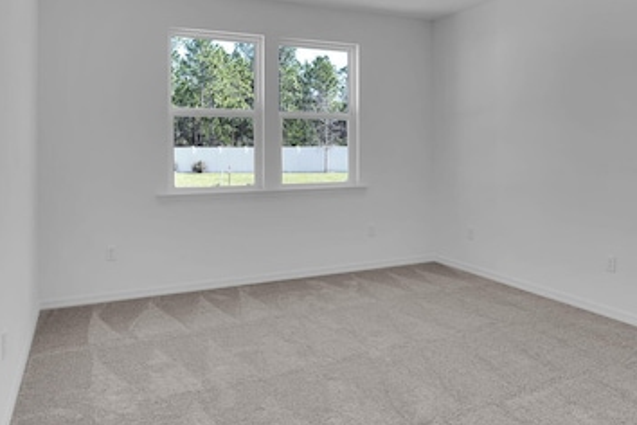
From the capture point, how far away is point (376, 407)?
2.68m

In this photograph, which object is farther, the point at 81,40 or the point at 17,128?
the point at 81,40

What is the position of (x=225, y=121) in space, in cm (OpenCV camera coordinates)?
(-81, -82, 487)

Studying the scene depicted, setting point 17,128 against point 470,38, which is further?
point 470,38

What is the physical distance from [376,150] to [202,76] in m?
1.82

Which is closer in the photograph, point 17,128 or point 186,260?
point 17,128

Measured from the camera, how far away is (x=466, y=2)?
15.8 ft

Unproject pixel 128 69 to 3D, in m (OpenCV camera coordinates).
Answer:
(-1.51, -1.16, 4.41)

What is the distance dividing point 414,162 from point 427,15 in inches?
59.0

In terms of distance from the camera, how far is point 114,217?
14.7 feet

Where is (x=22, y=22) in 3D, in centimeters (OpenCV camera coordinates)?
(-160, -104, 300)

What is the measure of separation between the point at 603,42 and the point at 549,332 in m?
2.07

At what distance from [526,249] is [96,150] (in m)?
3.57

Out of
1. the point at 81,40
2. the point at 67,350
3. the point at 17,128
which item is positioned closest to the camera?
the point at 17,128

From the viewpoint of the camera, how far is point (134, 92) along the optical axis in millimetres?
4453

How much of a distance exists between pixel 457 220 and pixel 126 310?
10.1 feet

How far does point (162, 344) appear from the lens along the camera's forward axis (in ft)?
11.7

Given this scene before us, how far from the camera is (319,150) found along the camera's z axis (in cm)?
530

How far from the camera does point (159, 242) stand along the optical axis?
466cm

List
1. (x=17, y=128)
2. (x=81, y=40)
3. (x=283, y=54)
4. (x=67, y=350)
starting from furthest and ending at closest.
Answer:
(x=283, y=54), (x=81, y=40), (x=67, y=350), (x=17, y=128)

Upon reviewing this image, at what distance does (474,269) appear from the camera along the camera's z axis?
5.20 meters

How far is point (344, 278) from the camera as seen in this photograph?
16.9ft

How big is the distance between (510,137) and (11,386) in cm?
389
